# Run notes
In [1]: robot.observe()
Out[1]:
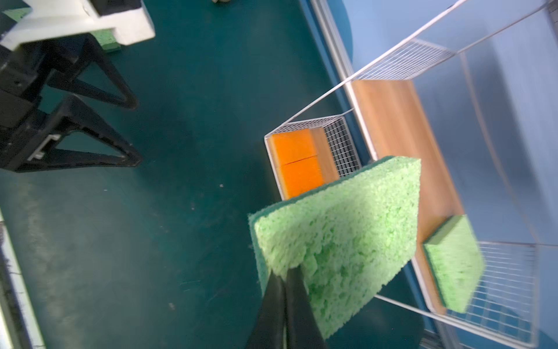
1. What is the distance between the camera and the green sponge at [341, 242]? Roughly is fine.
The depth is 4 inches.
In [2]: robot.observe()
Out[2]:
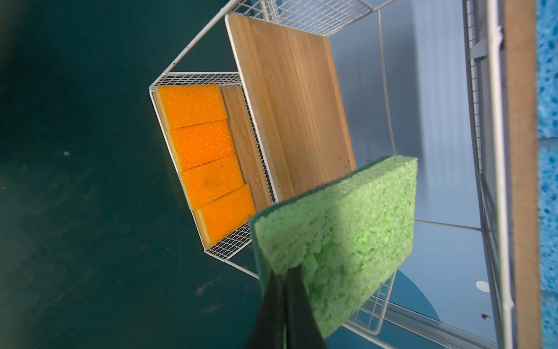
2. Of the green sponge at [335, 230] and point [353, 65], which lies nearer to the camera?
The green sponge at [335, 230] is closest.
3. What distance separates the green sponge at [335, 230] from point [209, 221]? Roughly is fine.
Looks like 13 inches.
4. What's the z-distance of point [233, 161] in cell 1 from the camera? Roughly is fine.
That's 16 inches.
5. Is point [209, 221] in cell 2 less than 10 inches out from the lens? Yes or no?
no
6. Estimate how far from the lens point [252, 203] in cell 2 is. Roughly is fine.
It's 17 inches away.
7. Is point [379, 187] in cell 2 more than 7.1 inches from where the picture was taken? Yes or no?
no
